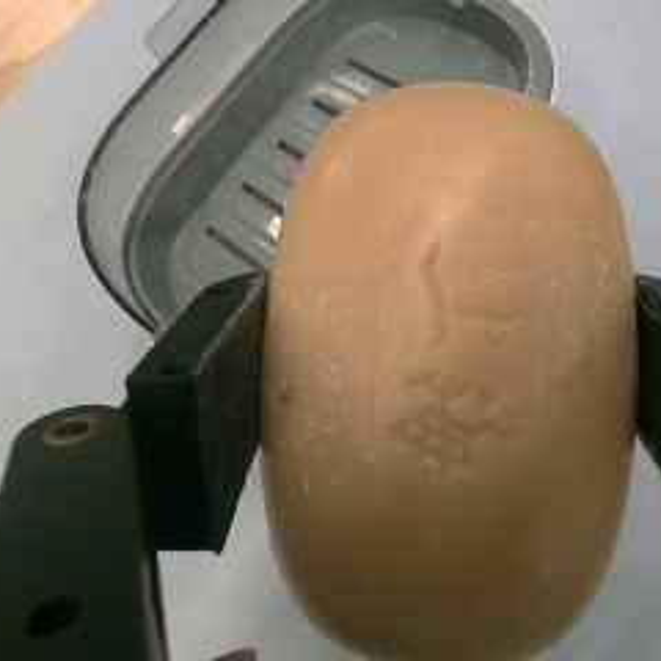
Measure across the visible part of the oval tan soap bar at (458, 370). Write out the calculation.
Physical size ≈ 5.3 cm
Opposite edges: (265, 370), (634, 370)
Size in the image = 634 - 265 = 369 px
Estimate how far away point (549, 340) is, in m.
0.079
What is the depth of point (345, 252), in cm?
8.1
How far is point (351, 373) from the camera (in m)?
0.078
